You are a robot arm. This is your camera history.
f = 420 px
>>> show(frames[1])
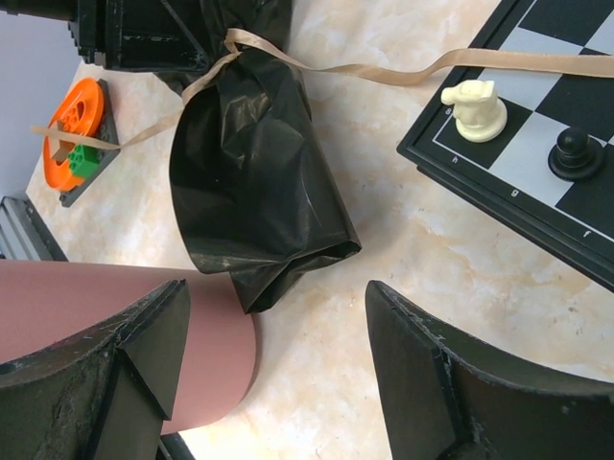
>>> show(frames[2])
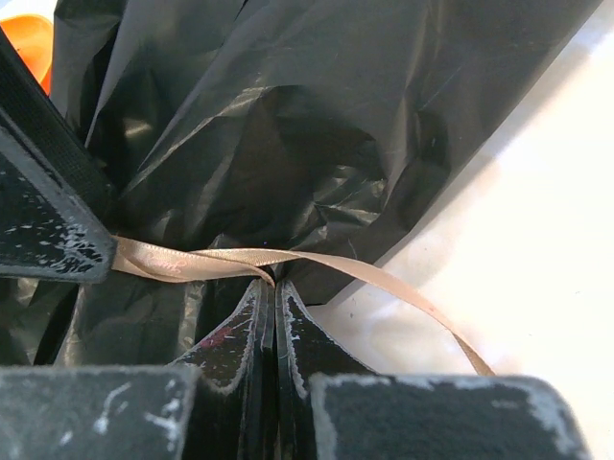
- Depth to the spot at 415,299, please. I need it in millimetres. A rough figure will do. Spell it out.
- one hundred fifty-five millimetres
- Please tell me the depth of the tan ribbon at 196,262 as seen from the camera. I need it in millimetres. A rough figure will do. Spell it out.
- one hundred twenty-eight millimetres
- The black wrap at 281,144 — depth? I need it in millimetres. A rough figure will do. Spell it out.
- one hundred thirty-two millimetres
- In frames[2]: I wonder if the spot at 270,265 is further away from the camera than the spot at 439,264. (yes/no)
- no
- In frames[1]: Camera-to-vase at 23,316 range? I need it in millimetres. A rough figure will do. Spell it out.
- one hundred ninety-nine millimetres
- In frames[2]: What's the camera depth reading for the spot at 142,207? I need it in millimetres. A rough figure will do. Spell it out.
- one hundred forty-two millimetres
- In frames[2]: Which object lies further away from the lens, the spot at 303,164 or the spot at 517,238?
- the spot at 517,238
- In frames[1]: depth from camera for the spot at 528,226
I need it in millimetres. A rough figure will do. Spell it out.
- two hundred two millimetres
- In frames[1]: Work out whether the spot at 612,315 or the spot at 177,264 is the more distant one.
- the spot at 177,264
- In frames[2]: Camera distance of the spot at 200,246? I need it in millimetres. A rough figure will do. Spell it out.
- one hundred forty-four millimetres
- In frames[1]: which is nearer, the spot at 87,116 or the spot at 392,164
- the spot at 392,164
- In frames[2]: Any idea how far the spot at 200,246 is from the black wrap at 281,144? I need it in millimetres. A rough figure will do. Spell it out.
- forty-six millimetres
